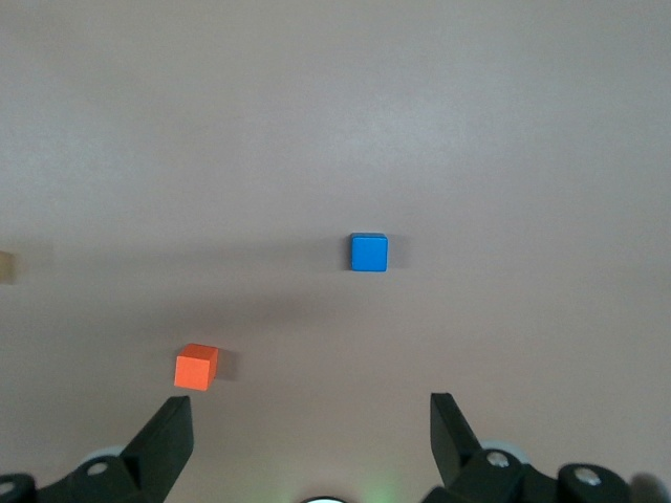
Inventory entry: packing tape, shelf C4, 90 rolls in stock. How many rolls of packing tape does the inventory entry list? The entry lists 90 rolls of packing tape.
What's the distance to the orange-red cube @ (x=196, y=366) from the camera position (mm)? The camera is 603 mm from the orange-red cube @ (x=196, y=366).
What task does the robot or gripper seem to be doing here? It seems to be getting ready to pick up or move small blocks, though it isn't holding anything yet.
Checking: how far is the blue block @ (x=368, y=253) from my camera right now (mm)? 572 mm, roughly.
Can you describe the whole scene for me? A mostly empty, pale surface holds a bright blue block near the middle and an orange one lower down to the left. Part of a tan object shows at the left edge. Dark gripper parts reach in from the bottom corners, and a round, shiny item is partly visible at the bottom edge.
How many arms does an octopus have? Eight arms
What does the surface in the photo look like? It is a plain, smooth, greyish-beige surface with soft shadows and faint reflections of light.
